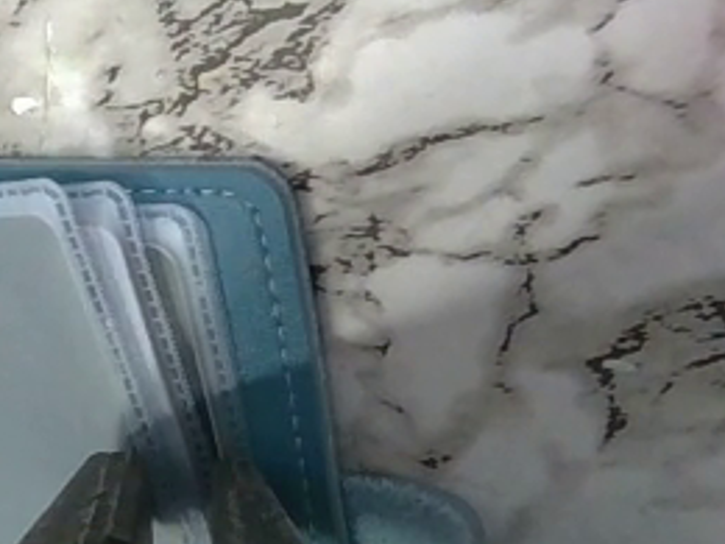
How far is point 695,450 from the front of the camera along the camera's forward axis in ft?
0.417

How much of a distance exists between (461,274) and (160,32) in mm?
41

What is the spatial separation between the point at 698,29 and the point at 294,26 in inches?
1.50

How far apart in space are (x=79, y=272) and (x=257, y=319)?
0.023 meters

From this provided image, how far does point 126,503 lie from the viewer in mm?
128

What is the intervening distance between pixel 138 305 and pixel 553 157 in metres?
0.052

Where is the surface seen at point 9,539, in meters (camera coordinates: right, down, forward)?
(-0.052, 0.039, 0.172)

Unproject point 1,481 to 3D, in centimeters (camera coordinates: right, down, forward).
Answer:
(-5.1, 3.0, 16.6)

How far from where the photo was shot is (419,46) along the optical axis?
11.8cm

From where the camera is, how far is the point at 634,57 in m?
0.111

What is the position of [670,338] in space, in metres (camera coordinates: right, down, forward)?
(0.030, 0.007, 0.122)

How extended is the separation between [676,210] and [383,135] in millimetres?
29

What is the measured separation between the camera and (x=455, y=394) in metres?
0.136

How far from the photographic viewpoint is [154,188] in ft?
0.443

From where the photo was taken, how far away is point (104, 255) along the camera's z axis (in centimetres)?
14.0

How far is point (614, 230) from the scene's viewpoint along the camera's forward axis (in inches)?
4.70

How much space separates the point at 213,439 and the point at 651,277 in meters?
0.057

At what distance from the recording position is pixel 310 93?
12.5 centimetres
